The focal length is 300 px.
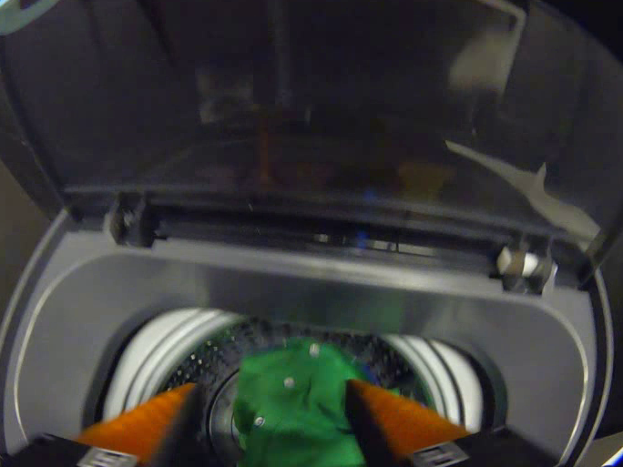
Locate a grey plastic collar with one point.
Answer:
(532, 358)

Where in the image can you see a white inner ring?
(154, 352)

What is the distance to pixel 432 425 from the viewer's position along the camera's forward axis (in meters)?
0.085

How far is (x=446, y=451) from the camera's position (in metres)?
0.059

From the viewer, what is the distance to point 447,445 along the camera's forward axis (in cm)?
6.2

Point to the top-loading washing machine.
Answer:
(95, 310)

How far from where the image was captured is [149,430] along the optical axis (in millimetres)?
74
